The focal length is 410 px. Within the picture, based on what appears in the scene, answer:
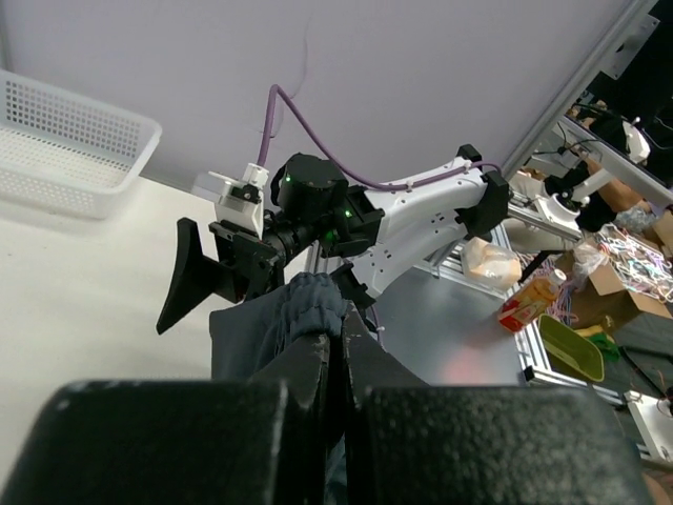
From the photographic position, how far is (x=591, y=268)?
258.8 cm

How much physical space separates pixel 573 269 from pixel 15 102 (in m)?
2.985

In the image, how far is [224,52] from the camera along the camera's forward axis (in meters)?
0.779

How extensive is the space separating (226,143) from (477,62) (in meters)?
0.546

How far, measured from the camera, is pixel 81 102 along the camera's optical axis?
84.0 cm

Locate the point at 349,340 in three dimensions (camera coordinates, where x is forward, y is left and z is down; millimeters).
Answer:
(101, -3, 21)

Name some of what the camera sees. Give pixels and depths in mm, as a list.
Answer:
- gathered waistband (305, 310): 118 mm

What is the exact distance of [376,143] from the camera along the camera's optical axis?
885mm

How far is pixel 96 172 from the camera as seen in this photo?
0.855m

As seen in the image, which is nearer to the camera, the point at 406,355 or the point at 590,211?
the point at 406,355

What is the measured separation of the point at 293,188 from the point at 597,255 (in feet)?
8.936

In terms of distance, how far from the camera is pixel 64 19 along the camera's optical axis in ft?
2.508

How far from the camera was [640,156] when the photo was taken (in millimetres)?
889

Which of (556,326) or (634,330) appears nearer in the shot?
(556,326)

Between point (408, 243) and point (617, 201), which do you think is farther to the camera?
point (617, 201)

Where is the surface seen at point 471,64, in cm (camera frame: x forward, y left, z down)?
(75.9, -24.8, -36.0)

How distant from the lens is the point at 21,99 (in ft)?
2.718

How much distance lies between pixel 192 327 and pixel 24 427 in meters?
0.253
